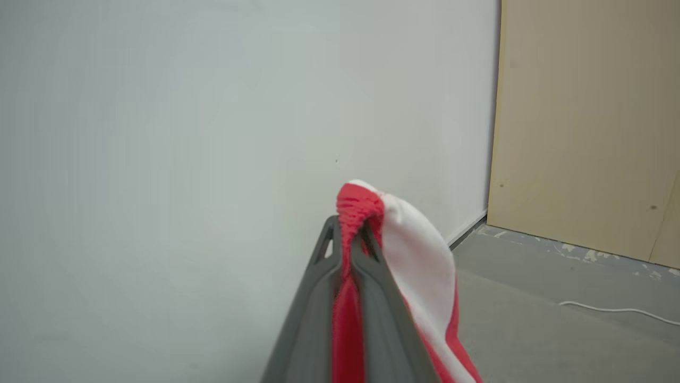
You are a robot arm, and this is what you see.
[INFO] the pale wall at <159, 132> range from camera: 14.1 inches.
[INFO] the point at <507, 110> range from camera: 40.9 inches.
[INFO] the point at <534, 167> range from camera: 40.6 inches.
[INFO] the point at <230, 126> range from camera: 16.6 inches.
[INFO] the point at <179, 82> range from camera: 14.3 inches.
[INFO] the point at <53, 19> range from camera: 10.5 inches.
